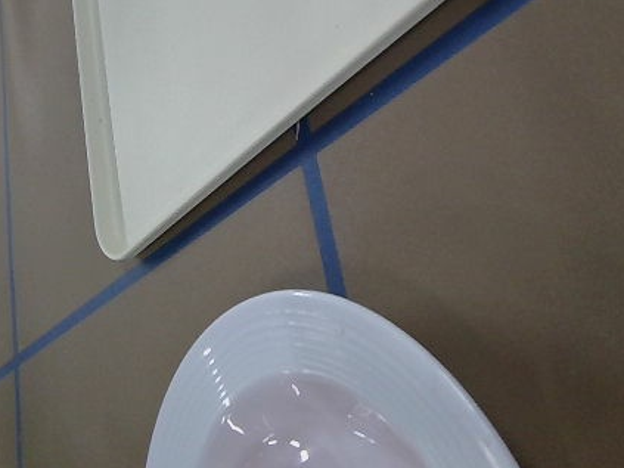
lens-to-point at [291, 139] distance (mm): 305
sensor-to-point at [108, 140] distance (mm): 447
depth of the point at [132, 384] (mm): 411
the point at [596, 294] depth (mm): 195
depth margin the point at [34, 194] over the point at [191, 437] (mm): 272
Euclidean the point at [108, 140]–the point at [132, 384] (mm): 158
